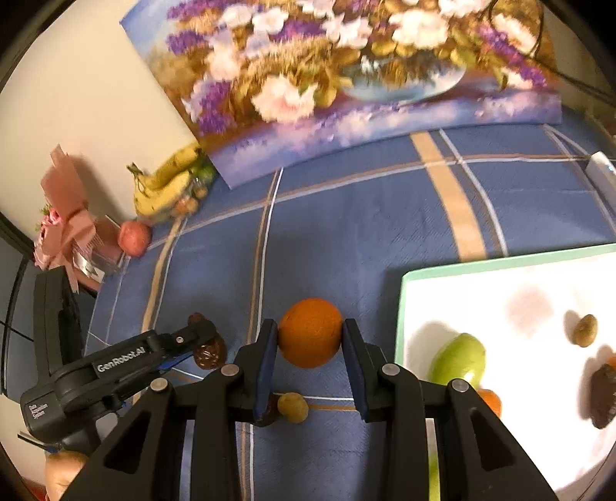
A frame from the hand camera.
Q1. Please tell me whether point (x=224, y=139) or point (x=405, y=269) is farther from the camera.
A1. point (x=224, y=139)

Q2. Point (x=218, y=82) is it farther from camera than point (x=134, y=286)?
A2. No.

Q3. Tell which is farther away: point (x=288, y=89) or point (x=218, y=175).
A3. point (x=218, y=175)

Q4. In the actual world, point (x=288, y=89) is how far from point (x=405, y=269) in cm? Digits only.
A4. 25.4

